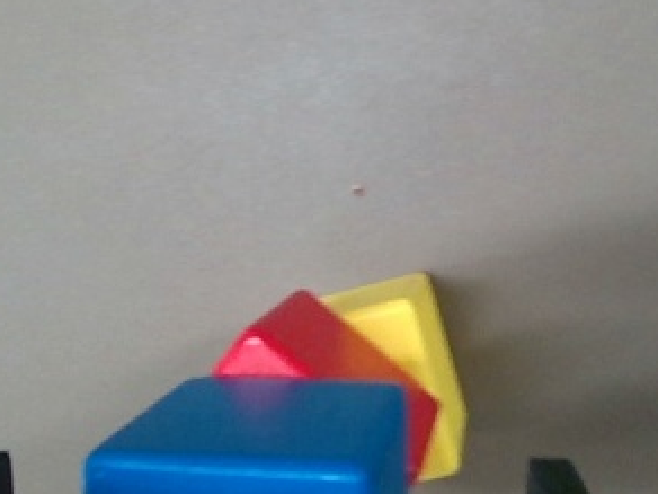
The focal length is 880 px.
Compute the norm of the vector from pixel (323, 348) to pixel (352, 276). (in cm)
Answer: 7.5 cm
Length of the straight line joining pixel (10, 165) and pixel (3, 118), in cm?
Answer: 1.7 cm
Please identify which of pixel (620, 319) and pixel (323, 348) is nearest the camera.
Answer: pixel (323, 348)
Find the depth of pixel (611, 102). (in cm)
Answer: 26.5 cm
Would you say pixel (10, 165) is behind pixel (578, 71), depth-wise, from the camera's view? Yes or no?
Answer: yes
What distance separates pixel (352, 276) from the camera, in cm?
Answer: 28.9 cm
